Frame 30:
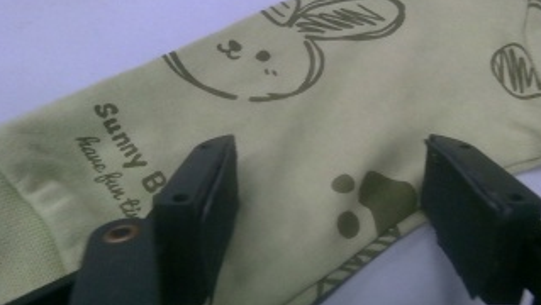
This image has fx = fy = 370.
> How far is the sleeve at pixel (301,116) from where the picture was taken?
12.1 centimeters
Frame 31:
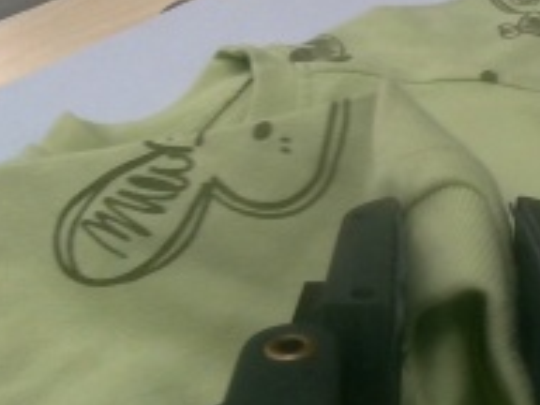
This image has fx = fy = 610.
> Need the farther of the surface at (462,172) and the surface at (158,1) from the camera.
the surface at (158,1)
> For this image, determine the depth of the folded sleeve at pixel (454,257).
9.0 centimeters
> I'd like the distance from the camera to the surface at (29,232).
18.3 centimeters
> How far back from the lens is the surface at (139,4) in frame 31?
36.5 centimeters
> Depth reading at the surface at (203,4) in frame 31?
30.7 centimeters
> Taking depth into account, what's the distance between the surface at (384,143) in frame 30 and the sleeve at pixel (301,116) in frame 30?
2.8 centimeters
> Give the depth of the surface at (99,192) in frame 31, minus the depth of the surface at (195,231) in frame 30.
12.7 centimeters
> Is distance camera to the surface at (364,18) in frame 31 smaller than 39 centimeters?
yes
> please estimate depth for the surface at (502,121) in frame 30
11.6 centimeters
